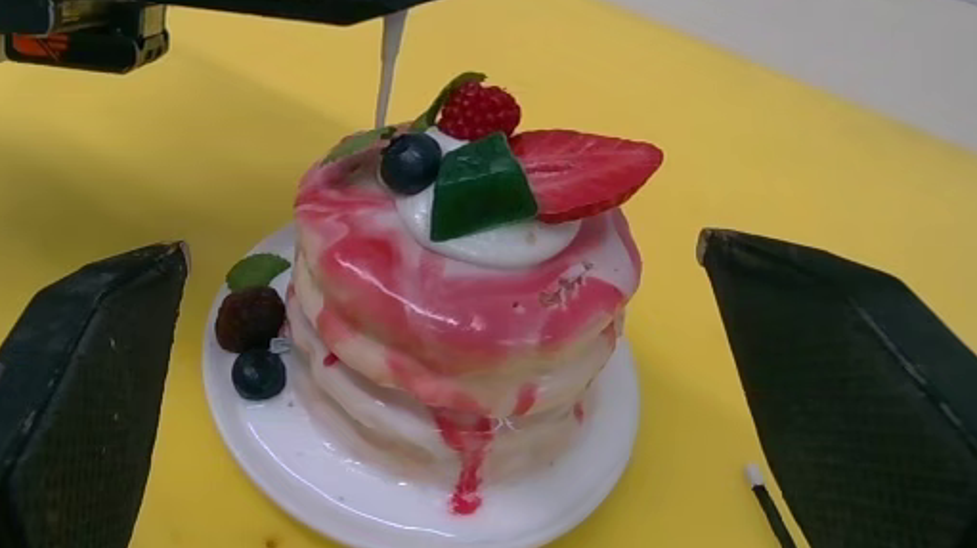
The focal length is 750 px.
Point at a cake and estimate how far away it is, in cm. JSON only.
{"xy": [463, 289], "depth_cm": 15.7}
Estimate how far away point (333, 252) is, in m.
0.169
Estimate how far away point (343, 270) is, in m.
0.166
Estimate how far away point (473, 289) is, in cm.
15.7
